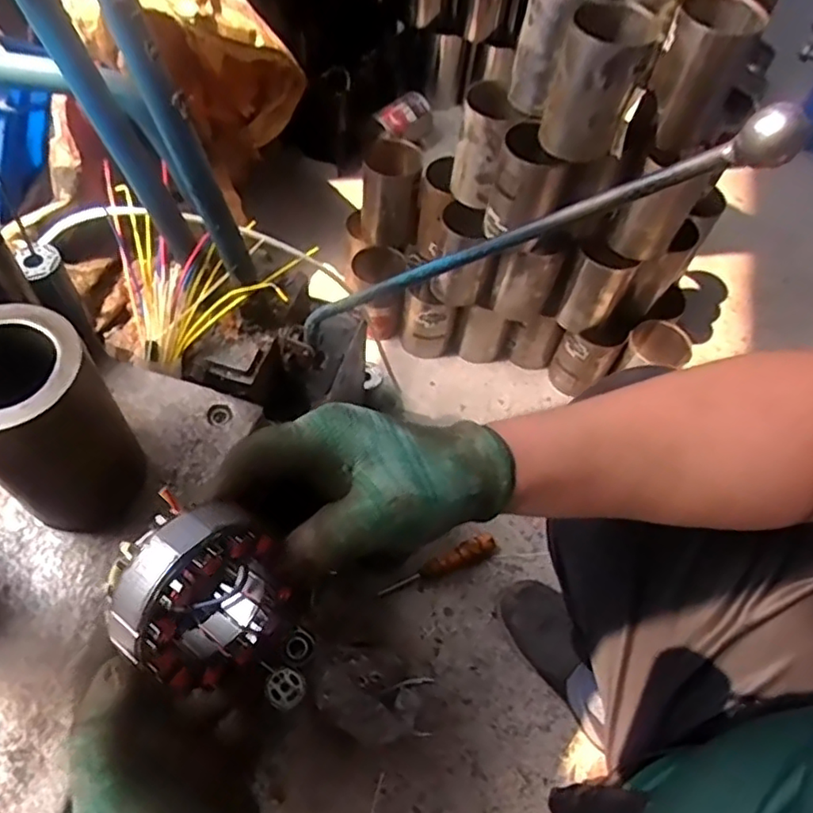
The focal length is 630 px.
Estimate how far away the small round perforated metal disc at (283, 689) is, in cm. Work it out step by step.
Opposite edges: (285, 666), (285, 712)
Real size: about 5.9 cm
Size in the image = 712 - 666 = 46 px
Depth = focal length * real size / size in the image = 630 * 5.9 / 46 = 80.8 cm
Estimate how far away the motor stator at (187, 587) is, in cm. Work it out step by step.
Opposite edges: (197, 506), (197, 690)
Real size: about 8.8 cm
Size in the image = 690 - 506 = 184 px
Depth = focal length * real size / size in the image = 630 * 8.8 / 184 = 30.1 cm
